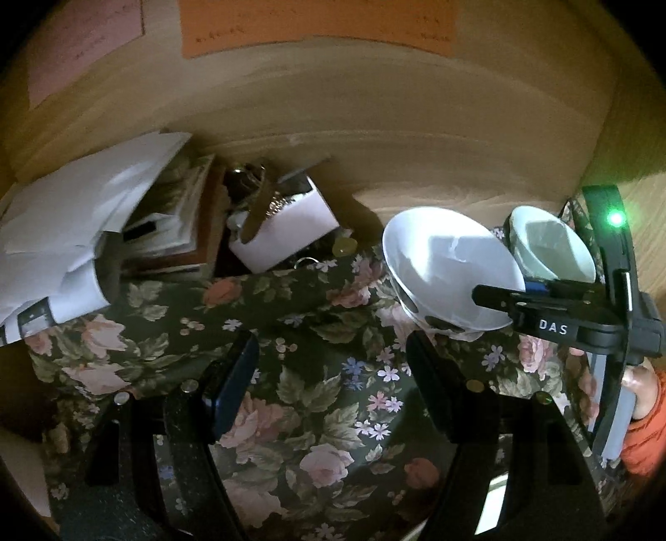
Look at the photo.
Prompt: The box at (x=287, y=225) — depth?
Response: approximately 16.1 centimetres

Prompt: The surface at (x=145, y=381) — depth?
Response: approximately 15.7 centimetres

Prompt: The surface at (x=366, y=60) — depth?
Response: approximately 14.2 centimetres

Prompt: The surface at (x=347, y=73) — depth?
Response: approximately 14.9 centimetres

Prompt: The surface at (x=182, y=375) — depth?
Response: approximately 16.8 centimetres

Prompt: The surface at (x=347, y=462) — depth?
Response: approximately 14.0 centimetres

Prompt: I'm trying to figure out if the surface at (x=452, y=204) or the surface at (x=330, y=389) is closer to the camera. Which?
Response: the surface at (x=330, y=389)

Prompt: How much distance lies between the surface at (x=145, y=381) and the box at (x=287, y=225), point to point?
Response: approximately 17.9 centimetres

